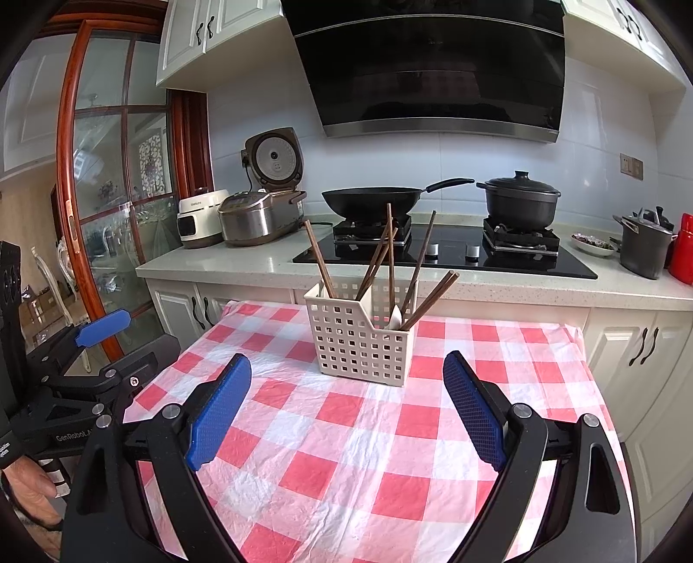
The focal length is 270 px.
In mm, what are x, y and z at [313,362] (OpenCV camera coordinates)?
(-61, 135, 459)

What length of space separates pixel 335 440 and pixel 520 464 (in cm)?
31.1

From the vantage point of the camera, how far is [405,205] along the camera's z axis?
0.716m

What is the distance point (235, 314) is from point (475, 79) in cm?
102.1

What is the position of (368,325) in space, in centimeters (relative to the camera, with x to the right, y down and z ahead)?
(2.7, 5.2, 35.2)

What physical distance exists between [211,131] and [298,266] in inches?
44.54

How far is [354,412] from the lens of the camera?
1.144ft

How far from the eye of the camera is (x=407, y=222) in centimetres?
78.1

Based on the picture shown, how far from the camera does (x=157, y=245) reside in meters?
1.260

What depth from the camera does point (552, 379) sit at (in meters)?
0.332

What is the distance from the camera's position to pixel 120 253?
1.016 m

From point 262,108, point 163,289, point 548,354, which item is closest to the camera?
point 548,354

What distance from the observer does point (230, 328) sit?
58.5 cm

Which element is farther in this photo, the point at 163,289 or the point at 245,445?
the point at 163,289

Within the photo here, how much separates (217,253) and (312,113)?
0.710 meters

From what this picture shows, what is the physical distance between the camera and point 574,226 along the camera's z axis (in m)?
0.812

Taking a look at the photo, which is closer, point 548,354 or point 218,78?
point 548,354

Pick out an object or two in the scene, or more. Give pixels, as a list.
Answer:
- wood-framed glass door (112, 207)
